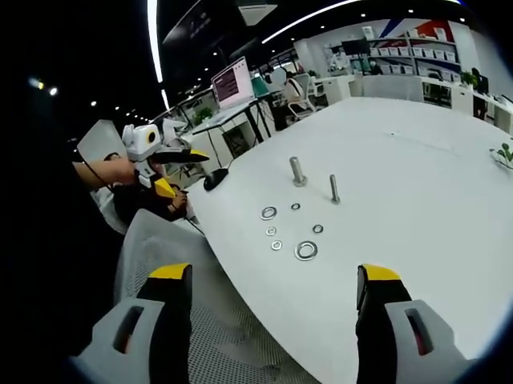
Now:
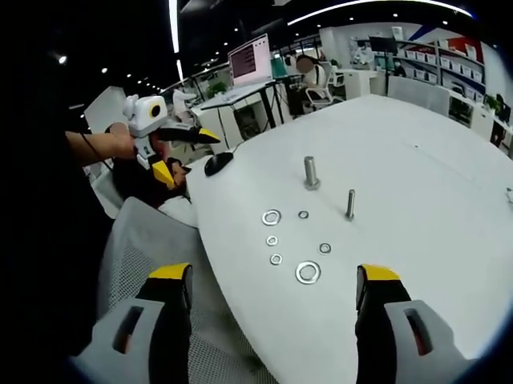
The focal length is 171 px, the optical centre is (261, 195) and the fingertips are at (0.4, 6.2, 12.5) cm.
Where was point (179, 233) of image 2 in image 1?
[188, 241]
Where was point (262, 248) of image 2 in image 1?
[263, 238]
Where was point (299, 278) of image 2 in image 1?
[298, 257]
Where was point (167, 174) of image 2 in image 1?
[169, 188]
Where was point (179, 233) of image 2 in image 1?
[187, 241]
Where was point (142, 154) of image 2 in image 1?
[143, 175]
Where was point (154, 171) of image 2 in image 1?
[156, 188]
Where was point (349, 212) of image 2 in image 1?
[335, 196]
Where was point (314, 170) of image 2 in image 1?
[299, 168]
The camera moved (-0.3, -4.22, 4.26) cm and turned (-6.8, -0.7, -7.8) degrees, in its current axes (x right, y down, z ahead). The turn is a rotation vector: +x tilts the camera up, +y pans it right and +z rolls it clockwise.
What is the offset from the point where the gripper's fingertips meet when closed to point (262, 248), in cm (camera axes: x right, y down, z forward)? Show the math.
Match in image 1: (263, 238)
Lens distortion: small
Without the rotation = (263, 238) rotated by (6.8, 0.7, 7.8) degrees = (261, 217)
Shift in y = 217 - 248 = -31 px
Pixels from centre = 217 - 195 = 22 px
Depth = (focal length × move down - pixels from centre × move ahead) / shift = (171 × (-4.22) - 22 × 4.26) / (-31) = (-721.62 - 93.72) / (-31) = -815.34 / (-31) = 26.3 cm
Right of the camera ≈ 0.1 cm
Down from the camera ≈ 8.5 cm
From the fingertips = (right, down, depth) - fingertips = (0.1, 8.5, 26.3) - (0.4, 6.2, 12.5) = (-0.3, 2.3, 13.8) cm
Between the fingers? no
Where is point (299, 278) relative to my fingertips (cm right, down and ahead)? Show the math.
Match in image 1: (298, 257)
Lens distortion: too large to triangulate
Depth by eye ≈ 21.0 cm
Right of the camera ≈ 5.2 cm
Down from the camera ≈ 11.5 cm
From the fingertips = (right, down, depth) - fingertips = (5.2, 11.5, 21.0) - (0.4, 6.2, 12.5) = (4.8, 5.3, 8.5) cm
Between the fingers? no
